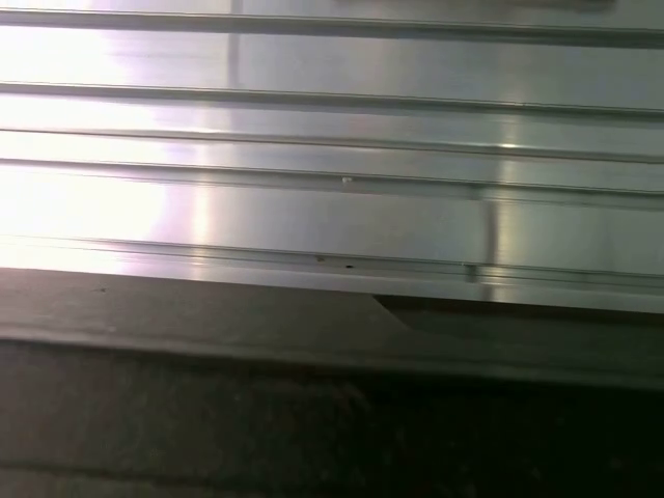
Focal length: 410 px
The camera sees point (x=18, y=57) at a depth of 0.214 meters.
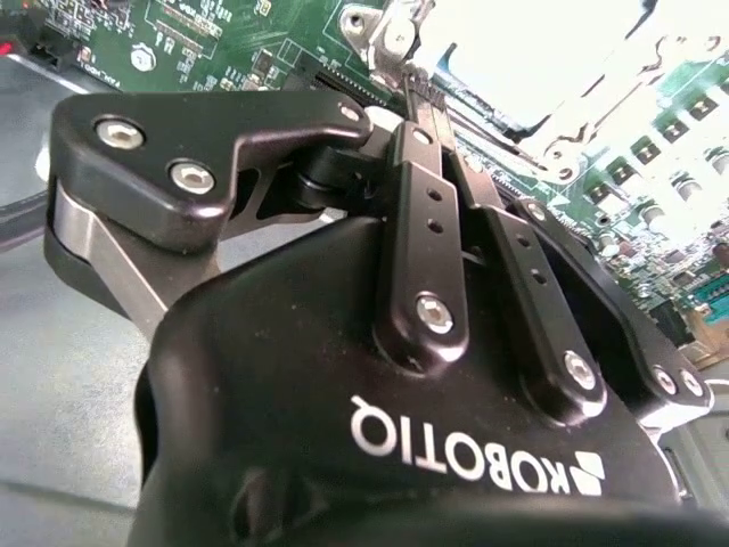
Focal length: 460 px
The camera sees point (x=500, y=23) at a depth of 0.128 meters.
